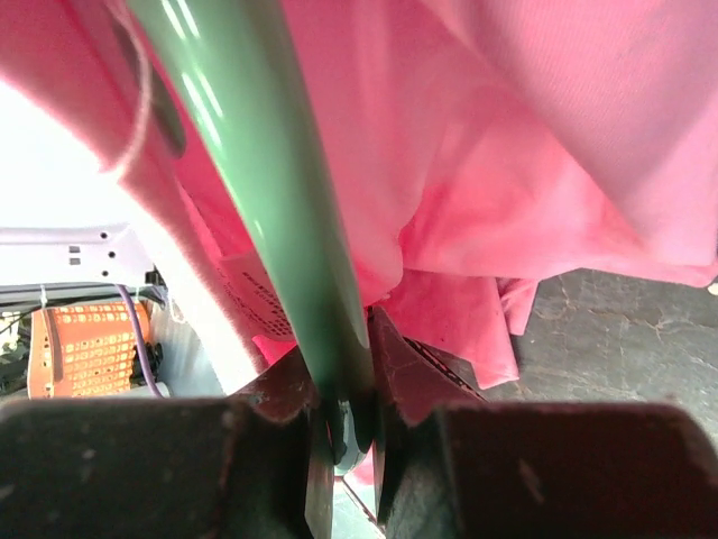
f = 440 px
What's the camera depth reading for the spot at pixel (x=710, y=396)?
[A] 4.3 in
[B] 9.4 in
[C] 13.8 in
[D] 6.4 in
-> [B]
What's the camera depth reading for the spot at pixel (x=34, y=307)?
[A] 13.6 in
[B] 54.4 in
[C] 108.7 in
[D] 27.2 in
-> [D]
What's the camera depth reading for the spot at pixel (x=21, y=290)?
[A] 26.7 in
[B] 17.4 in
-> [A]
What's the camera depth reading for the spot at pixel (x=307, y=134)?
[A] 2.4 in
[B] 0.6 in
[C] 1.2 in
-> [A]
What's the camera depth reading for the spot at pixel (x=257, y=198)?
[A] 2.4 in
[B] 1.2 in
[C] 0.6 in
-> [A]
